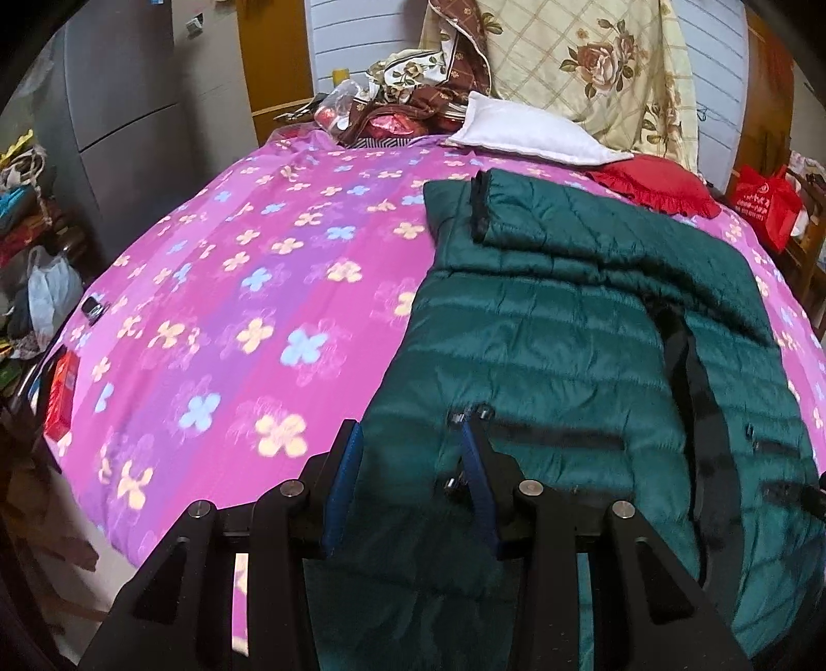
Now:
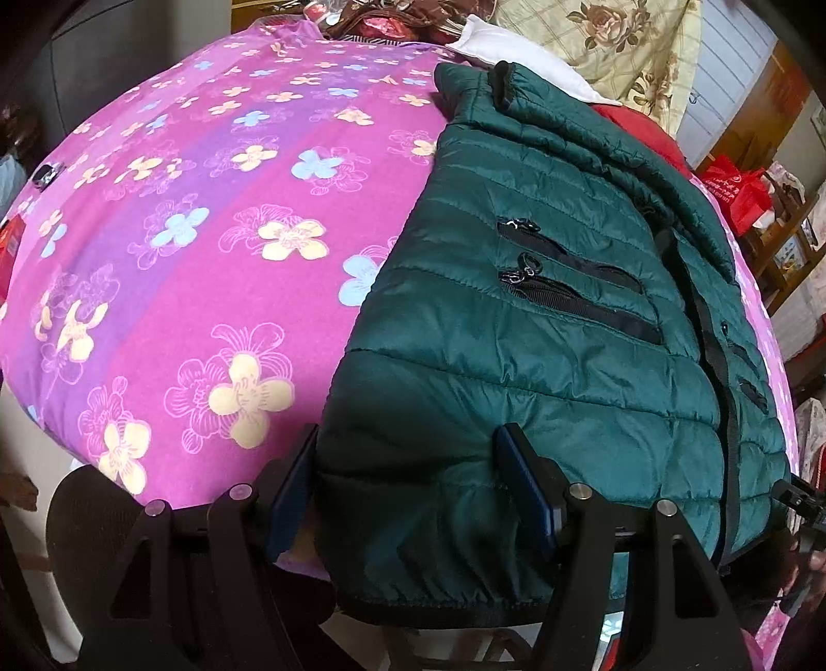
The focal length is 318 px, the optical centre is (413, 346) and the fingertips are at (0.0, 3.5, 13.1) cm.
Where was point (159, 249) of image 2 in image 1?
[185, 430]
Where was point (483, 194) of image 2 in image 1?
[436, 383]
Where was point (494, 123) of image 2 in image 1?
[470, 263]
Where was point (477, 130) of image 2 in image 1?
[455, 274]
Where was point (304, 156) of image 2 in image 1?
[293, 337]
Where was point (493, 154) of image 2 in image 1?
[463, 312]
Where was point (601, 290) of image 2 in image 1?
[560, 470]
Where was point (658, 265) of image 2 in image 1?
[658, 395]
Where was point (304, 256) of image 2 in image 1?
[288, 453]
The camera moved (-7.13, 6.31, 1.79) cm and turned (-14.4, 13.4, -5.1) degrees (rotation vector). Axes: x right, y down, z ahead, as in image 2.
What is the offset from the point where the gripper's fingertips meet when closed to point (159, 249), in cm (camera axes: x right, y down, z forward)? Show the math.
Match in image 1: (185, 430)
Lens distortion: large, but it has little effect on this depth
With the camera's turn undone = (185, 430) rotated by (14.4, -13.4, 5.1) degrees = (52, 329)
Shift in x = 52 - 159 = -107 px
Pixels from centre = 52 - 413 = -361 px
Depth = (focal length * move right - pixels from centre * move ahead) / shift = (318 * (-7.13) - (-361) * 1.79) / (-107) = (-2267.34 - (-646.19)) / (-107) = -1621.15 / (-107) = 15.2 cm
Right of the camera ≈ -16.7 cm
Down from the camera ≈ -6.4 cm
From the fingertips = (right, down, depth) - fingertips = (-16.7, -6.4, 15.2) - (0.0, 3.5, 13.1) = (-16.7, -9.9, 2.1) cm
Between the fingers? no
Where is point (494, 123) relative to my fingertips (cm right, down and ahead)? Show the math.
Match in image 1: (470, 263)
Lens distortion: too large to triangulate
Depth ≈ 22.1 cm
Right of the camera ≈ 7.1 cm
Down from the camera ≈ -19.4 cm
From the fingertips = (right, down, depth) - fingertips = (7.1, -19.4, 22.1) - (0.0, 3.5, 13.1) = (7.1, -22.9, 9.0) cm
Between the fingers? no
